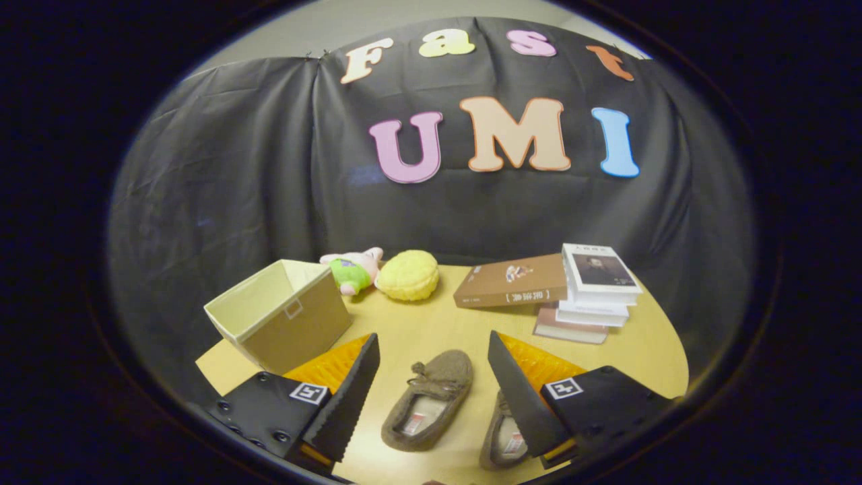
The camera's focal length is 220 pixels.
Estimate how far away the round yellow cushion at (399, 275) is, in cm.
55.7
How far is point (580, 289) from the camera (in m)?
0.364
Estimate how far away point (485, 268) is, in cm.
60.7
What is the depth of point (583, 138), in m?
0.524
